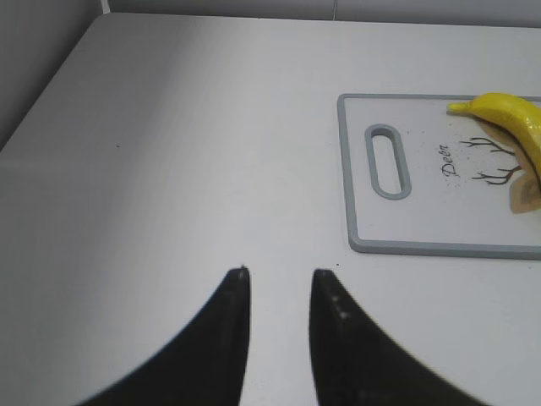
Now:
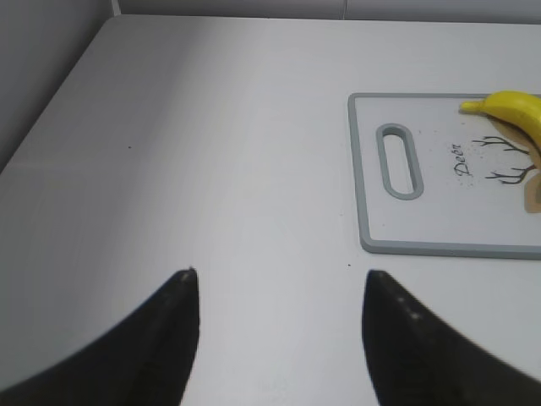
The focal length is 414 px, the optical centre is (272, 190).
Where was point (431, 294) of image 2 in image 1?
[418, 293]
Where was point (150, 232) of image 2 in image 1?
[138, 231]
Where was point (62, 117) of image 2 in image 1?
[49, 115]
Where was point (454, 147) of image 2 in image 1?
[441, 148]
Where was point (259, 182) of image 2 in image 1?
[248, 181]
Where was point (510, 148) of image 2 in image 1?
[497, 149]
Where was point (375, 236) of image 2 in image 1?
[363, 236]
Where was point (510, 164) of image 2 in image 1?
[497, 165]
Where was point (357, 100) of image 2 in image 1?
[346, 100]
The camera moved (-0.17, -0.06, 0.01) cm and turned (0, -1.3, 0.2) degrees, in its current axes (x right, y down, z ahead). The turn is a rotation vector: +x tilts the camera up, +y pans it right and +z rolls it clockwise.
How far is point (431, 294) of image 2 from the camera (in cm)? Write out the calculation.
Same point in image 1: (418, 293)
Lens distortion: small
Without the rotation = (418, 293) rotated by (0, 1.3, -0.2) degrees = (429, 293)
Shift in x = 429 - 431 = -2 px, too small to triangulate
Depth: about 35.9 cm
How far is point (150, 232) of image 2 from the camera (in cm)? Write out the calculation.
Same point in image 1: (138, 231)
Lens distortion: small
Without the rotation = (138, 231) rotated by (0, 1.3, -0.2) degrees = (148, 231)
Shift in x = 148 - 150 = -2 px, too small to triangulate
Depth: about 40.7 cm
